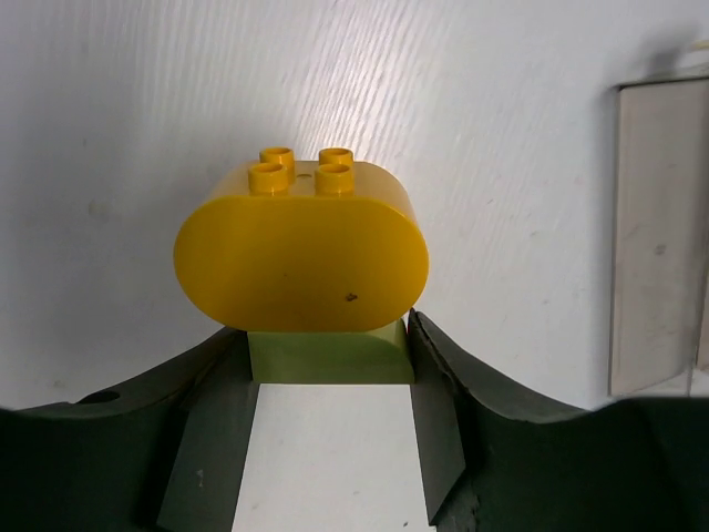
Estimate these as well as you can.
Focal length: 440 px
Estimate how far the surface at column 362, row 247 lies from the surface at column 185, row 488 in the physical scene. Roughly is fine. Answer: 6 cm
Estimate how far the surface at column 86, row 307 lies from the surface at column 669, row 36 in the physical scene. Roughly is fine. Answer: 34 cm
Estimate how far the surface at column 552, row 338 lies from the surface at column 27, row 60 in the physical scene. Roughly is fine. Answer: 32 cm
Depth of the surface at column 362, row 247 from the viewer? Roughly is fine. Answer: 9 cm
